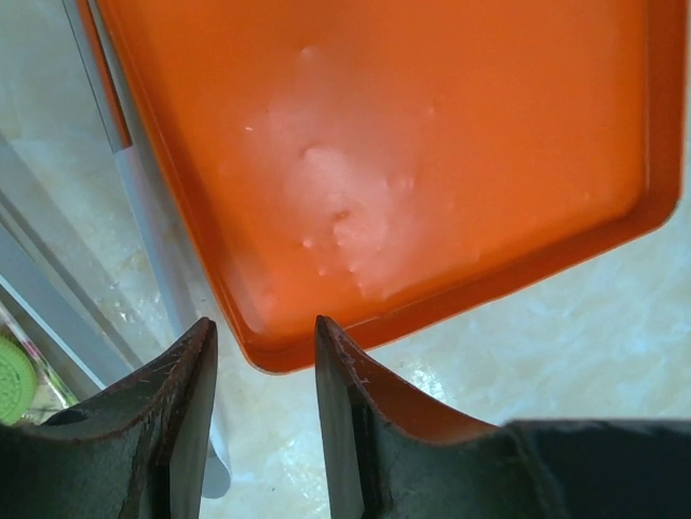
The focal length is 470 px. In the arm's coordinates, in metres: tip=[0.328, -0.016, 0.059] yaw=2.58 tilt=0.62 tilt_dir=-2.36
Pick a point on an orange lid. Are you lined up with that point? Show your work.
Orange lid: pixel (382, 162)
Where the gripper would land if lowered straight down: (251, 283)
Error right in the picture ≈ 0.053 m
Error up in the picture ≈ 0.049 m
Picture right, in the arm's axes = (cos(yaw), sin(yaw)) = (cos(2.58), sin(2.58)) = (-0.846, 0.533)
Picture up, in the arm's axes = (-sin(yaw), cos(yaw)) = (-0.533, -0.846)
Move = error right × picture right + error up × picture up = 0.053 × (-0.846, 0.533) + 0.049 × (-0.533, -0.846) = (-0.071, -0.013) m
Target = tip + move = (0.328, -0.016) + (-0.071, -0.013) = (0.257, -0.029) m
Distance to move = √((-0.071)² + (-0.013)²) = 0.072 m
Lined up (within 0.02 m)? 0.072 ≥ 0.02, so no
